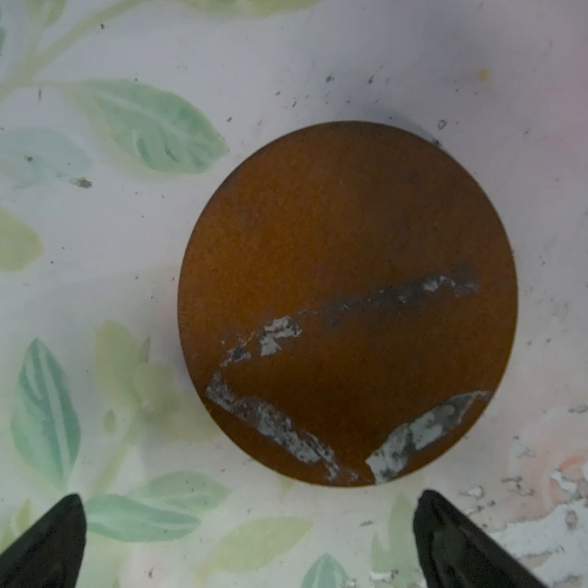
What side-to-side motion aligns the claw with the brown round disc coaster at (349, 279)? Give it in inches. Answer in JSON. Positive means right.
Answer: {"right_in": 1.3}
By how much should the gripper move forward to bring its tips level with the brown round disc coaster? Give it in inches. Answer in JSON.
Answer: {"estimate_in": 1.7}
